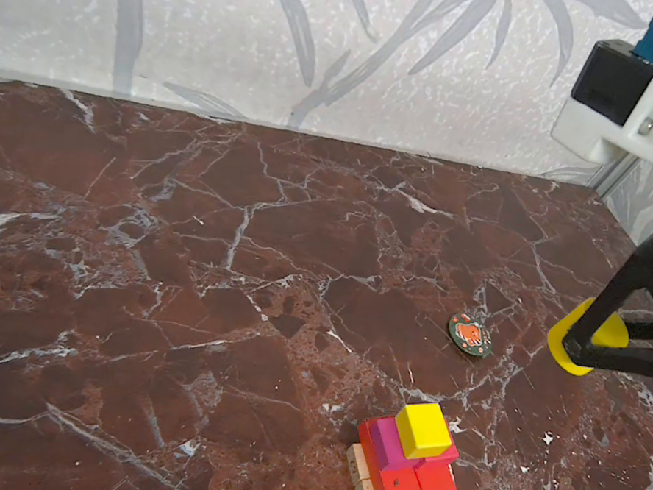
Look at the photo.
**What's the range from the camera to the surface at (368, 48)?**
0.615 m

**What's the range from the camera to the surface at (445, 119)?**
0.722 m

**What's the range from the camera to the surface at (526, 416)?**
0.464 m

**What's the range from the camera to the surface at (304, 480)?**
0.353 m

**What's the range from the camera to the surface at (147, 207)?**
0.463 m

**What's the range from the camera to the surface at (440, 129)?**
0.731 m

